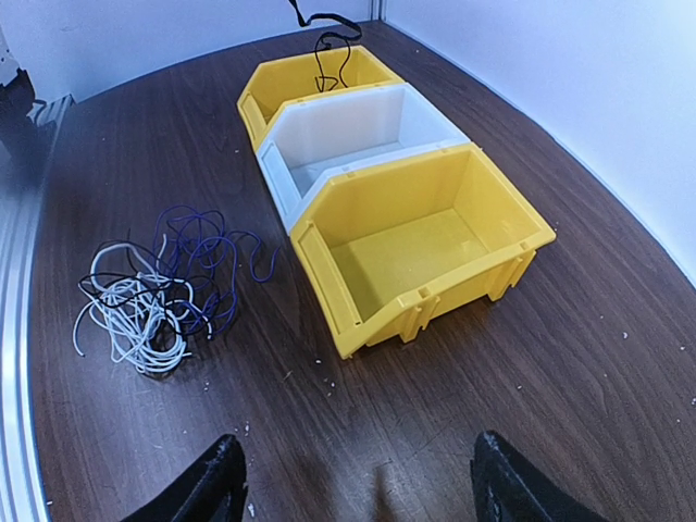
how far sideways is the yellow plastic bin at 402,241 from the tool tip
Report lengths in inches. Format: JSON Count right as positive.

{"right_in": 1.7}

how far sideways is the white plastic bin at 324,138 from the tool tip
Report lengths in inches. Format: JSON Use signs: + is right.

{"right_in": -1.3}

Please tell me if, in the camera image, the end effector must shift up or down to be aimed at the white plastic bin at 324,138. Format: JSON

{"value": "up"}

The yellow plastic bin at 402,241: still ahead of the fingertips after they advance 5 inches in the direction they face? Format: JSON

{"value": true}

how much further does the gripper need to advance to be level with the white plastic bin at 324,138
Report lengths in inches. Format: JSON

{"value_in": 13.5}

